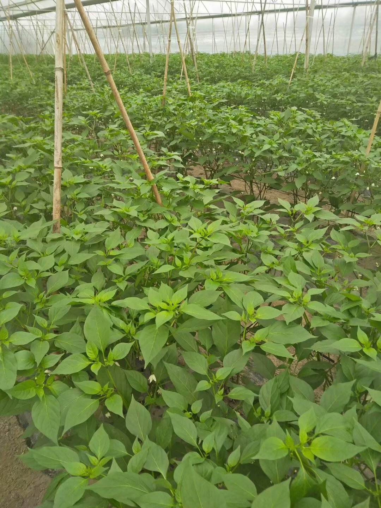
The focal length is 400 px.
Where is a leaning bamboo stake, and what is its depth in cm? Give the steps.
Location: (167, 59)
Opposite edges: (162, 104), (170, 8)
Apparent size = sqrt((170 - 162)^2 + (104 - 8)^2) = 96 px
Physical size: about 120.0 cm
Distance from the camera = focal length * physical size / apparent size = 400 * 120.0 / 96 = 500.0 cm
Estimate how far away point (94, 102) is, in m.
5.462
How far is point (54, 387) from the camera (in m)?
1.813
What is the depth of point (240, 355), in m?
1.890
